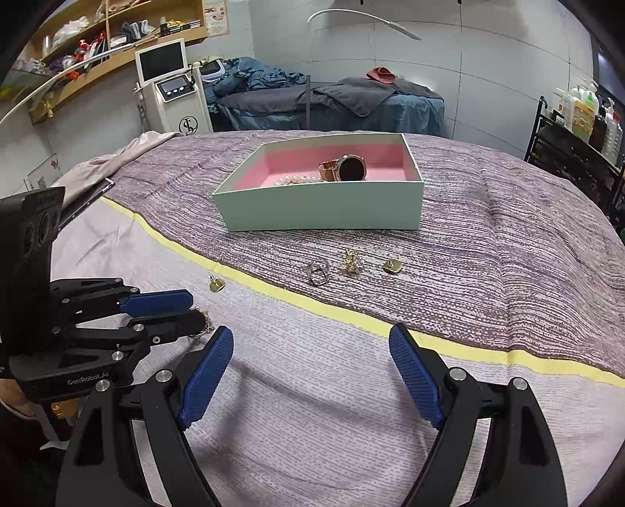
**Question:** what depth is the point at (286, 337) at
Measure in inches. Number only.
**Answer:** 5.8

**Question:** Calculate the distance from the point at (283, 217) to the point at (284, 290). Measure in inches. Number only.
**Answer:** 3.1

**Question:** Could you work out the distance between the point at (303, 217) and the point at (322, 331)? Measure in inches. Number only.
**Answer:** 4.4

**Question:** Could you figure out which of the point at (248, 384) and the point at (284, 290) is farther away?
**Answer:** point at (284, 290)

**Question:** Guess how far the point at (303, 217) is from the lens. Measure in inches. Number only.
**Answer:** 8.6

**Question:** So how far away from us is the point at (322, 331) in this picture? Measure in inches. Number only.
**Answer:** 5.8

